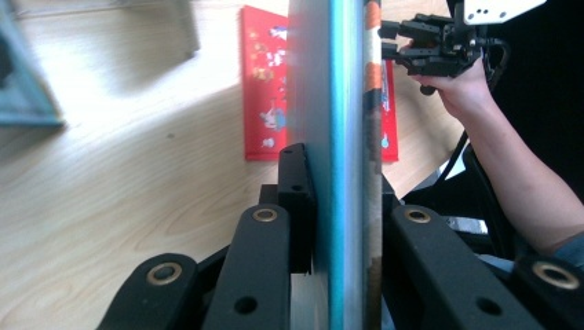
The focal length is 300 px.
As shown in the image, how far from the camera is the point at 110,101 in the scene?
26.5 centimetres

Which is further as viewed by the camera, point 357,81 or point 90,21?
point 90,21

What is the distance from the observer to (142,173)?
0.274 metres

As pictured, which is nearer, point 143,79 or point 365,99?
point 365,99

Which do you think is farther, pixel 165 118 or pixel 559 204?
pixel 559 204

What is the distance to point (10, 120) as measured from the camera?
0.181m

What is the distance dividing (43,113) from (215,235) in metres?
0.176

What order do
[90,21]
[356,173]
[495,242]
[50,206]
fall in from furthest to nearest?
[495,242] → [90,21] → [50,206] → [356,173]

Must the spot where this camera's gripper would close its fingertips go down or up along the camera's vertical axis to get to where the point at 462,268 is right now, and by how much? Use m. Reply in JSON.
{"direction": "down", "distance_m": 0.018}

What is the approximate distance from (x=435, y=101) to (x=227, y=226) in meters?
0.431

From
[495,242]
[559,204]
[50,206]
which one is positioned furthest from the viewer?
[495,242]

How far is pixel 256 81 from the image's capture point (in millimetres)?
332

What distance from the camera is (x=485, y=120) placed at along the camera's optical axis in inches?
16.74

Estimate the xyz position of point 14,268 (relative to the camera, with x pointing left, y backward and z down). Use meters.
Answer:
(0.209, -0.224, 0.078)

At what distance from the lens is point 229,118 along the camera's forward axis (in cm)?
32.4

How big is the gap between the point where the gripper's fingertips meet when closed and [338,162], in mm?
44

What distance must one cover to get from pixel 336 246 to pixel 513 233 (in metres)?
0.563

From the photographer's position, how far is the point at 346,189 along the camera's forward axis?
0.067m

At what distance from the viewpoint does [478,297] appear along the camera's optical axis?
5.0 centimetres

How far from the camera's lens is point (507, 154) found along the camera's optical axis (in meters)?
0.434

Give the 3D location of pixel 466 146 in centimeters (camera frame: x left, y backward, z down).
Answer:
(-29.8, -50.9, -3.2)

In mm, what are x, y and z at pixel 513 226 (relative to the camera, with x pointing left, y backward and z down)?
(-361, -485, 100)

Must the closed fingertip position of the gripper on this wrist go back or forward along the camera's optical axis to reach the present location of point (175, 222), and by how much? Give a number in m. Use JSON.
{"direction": "forward", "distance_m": 0.176}

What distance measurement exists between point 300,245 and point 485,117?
0.444 metres

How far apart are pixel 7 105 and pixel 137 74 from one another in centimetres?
11.0

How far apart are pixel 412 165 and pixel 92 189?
0.434 meters

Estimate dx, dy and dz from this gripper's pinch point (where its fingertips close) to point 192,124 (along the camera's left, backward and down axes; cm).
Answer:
(11.1, -19.0, -4.3)
